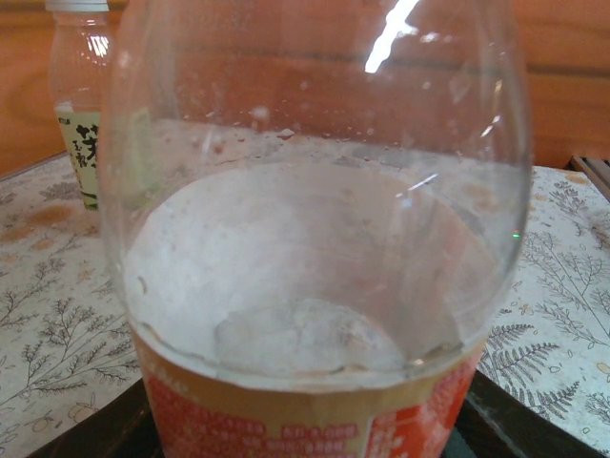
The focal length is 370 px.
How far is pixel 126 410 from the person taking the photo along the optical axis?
0.208 ft

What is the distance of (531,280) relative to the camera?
313 millimetres

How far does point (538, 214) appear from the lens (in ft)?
1.360

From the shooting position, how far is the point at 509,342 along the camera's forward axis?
0.255 meters

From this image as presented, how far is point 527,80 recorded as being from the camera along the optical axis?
0.537 m

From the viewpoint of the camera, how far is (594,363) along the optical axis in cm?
24.1

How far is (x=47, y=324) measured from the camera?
25.3 centimetres

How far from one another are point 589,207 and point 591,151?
188mm

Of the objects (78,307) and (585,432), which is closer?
(585,432)

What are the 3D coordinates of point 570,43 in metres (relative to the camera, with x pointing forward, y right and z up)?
(0.505, 0.363, 0.253)

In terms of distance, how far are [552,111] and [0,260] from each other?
69.9 cm

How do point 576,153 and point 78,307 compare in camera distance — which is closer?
point 78,307

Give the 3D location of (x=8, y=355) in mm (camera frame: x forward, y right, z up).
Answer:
(231, -187, -80)

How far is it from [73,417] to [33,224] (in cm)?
24.1

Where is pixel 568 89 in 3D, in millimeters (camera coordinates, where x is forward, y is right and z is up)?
(531, 379, 200)

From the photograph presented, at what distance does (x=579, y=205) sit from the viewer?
0.437 meters

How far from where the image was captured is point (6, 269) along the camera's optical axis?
0.303m

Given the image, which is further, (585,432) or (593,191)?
(593,191)

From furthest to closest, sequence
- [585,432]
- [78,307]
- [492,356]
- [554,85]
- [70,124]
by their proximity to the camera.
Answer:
[554,85], [70,124], [78,307], [492,356], [585,432]

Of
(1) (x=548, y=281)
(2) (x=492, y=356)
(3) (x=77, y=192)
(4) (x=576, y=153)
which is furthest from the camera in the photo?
(4) (x=576, y=153)

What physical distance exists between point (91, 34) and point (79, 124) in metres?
0.067

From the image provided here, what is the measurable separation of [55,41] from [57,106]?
47mm
